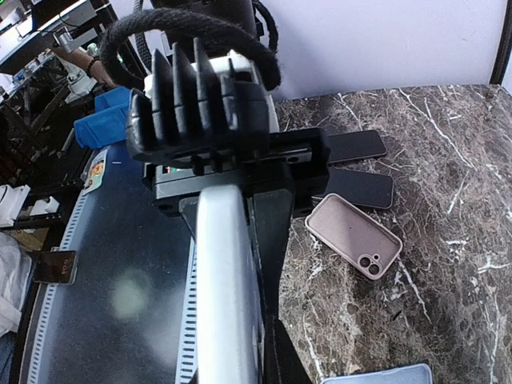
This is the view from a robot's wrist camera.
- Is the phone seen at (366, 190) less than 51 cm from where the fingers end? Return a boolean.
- true
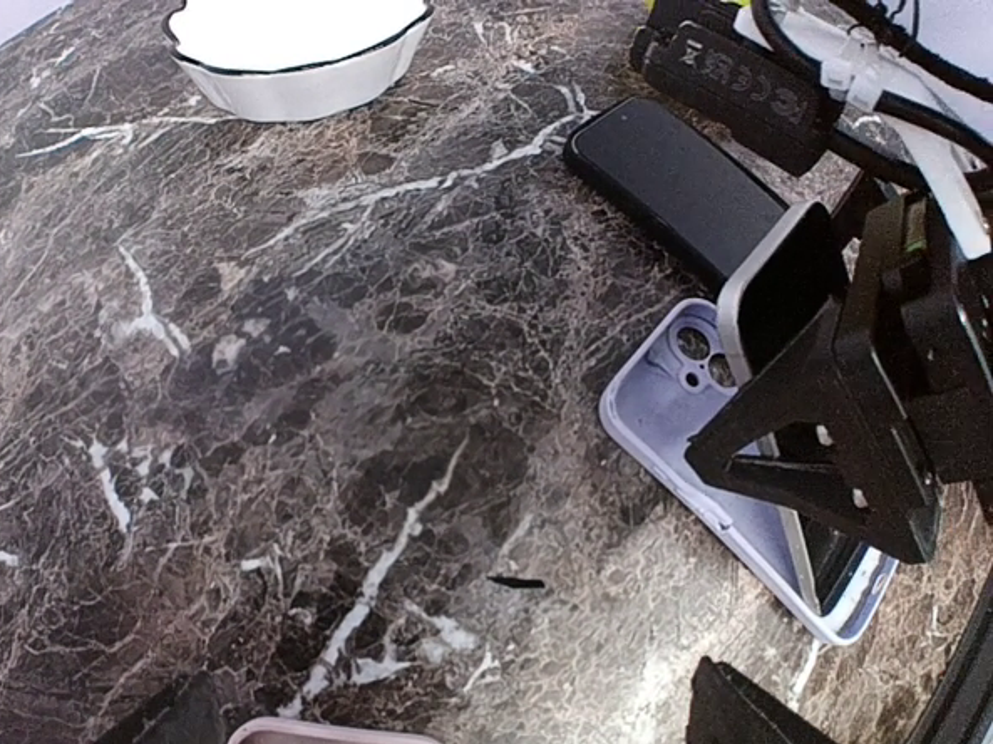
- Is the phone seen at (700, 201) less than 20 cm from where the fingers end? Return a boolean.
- false
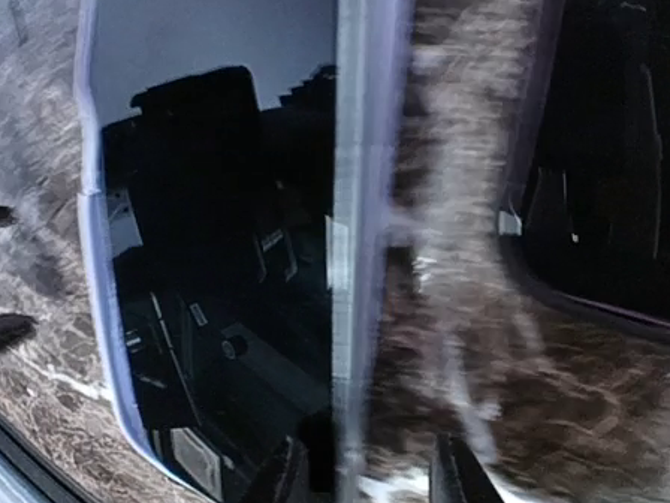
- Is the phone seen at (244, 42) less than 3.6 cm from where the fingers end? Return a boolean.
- false
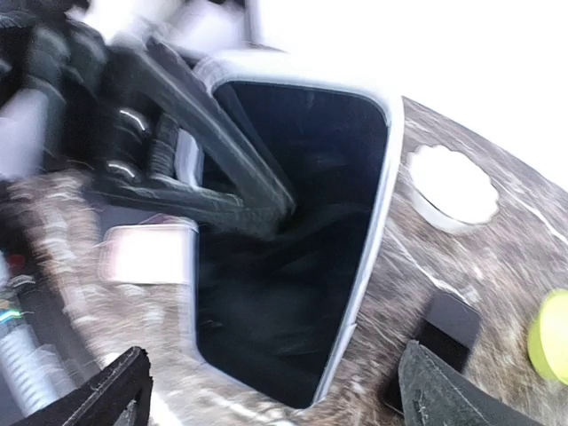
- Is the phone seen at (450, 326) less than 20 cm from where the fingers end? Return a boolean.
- false
